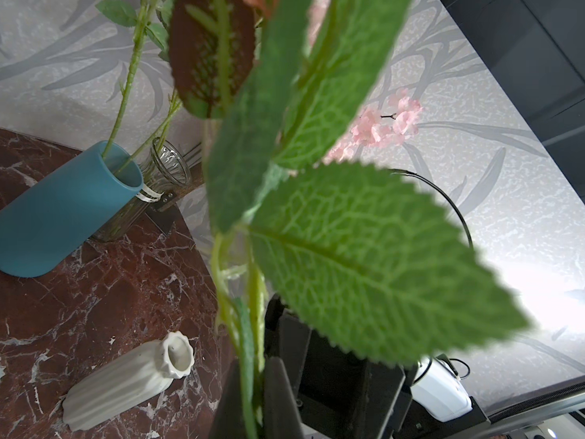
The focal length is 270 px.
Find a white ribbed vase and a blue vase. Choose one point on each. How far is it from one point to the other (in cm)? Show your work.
White ribbed vase: pixel (139, 375), depth ≈ 31.0 cm
Blue vase: pixel (38, 229), depth ≈ 33.7 cm
Gap across the image ≈ 21.0 cm
Depth gap = 33.7 - 31.0 = 2.7 cm
Total distance = √(gap across the image² + depth gap²) = √(21.0² + 2.7²) = 21.2 cm
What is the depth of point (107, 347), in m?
0.444
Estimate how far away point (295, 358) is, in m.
0.151
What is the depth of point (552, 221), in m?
0.660
